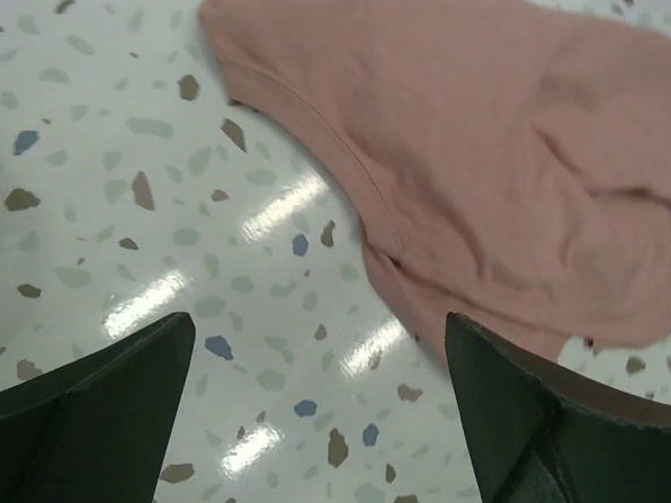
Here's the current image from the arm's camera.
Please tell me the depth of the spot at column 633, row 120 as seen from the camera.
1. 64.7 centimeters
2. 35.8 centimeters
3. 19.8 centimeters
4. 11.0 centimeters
2
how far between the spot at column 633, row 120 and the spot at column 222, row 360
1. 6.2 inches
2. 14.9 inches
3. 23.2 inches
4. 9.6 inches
2
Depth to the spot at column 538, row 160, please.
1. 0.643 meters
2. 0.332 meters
2
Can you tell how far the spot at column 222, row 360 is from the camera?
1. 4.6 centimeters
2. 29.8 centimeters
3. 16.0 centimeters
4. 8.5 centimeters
2
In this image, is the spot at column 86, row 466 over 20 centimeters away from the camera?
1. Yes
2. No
2
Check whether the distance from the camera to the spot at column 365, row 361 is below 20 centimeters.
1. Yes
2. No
2
